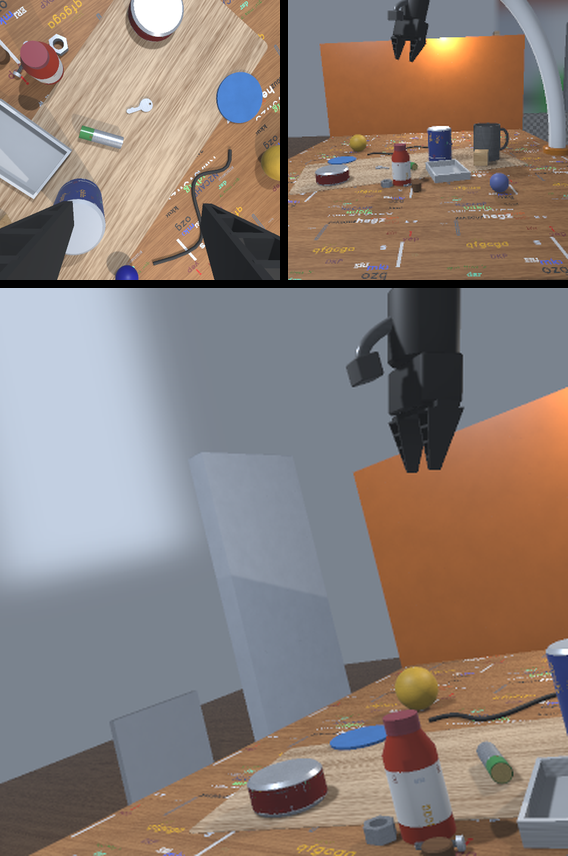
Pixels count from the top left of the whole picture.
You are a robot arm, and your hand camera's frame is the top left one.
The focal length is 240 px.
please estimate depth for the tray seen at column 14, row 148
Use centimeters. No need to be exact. It's about 38 cm away.
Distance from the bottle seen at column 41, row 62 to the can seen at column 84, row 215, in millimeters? About 191 mm, straight-line.
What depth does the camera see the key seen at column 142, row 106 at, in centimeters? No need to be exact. Looks like 41 cm.
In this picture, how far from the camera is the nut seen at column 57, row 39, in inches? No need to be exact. Approximately 14 in.
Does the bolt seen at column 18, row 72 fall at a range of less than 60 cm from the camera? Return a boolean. True
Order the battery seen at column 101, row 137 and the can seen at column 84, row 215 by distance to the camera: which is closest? The closer one is the can.
